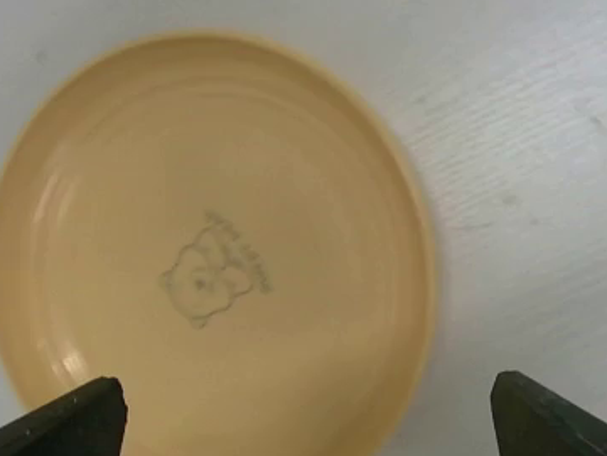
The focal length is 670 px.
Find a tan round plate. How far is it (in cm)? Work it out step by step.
Pixel: (209, 238)
Edges: (42, 109), (386, 436)
Span in the image = √((386 - 42)² + (436 - 109)²) = 475 px
Actual span ≈ 19.8 cm
Depth = focal length · actual span / span in the image = 670 · 19.8 / 475 = 27.9 cm
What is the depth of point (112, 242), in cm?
29.5
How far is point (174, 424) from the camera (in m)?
0.29
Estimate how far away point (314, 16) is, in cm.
26.6
